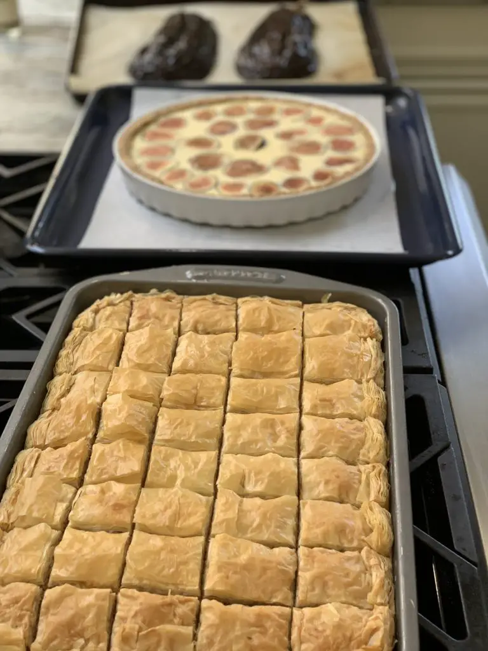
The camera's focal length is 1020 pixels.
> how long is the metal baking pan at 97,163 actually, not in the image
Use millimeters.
about 404mm
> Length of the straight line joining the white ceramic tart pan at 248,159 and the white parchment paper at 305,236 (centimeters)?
about 11.8cm
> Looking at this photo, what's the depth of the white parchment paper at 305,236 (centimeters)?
about 97.0cm
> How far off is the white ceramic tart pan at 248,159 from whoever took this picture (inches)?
about 40.6in
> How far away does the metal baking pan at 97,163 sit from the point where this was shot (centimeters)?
about 108.1cm
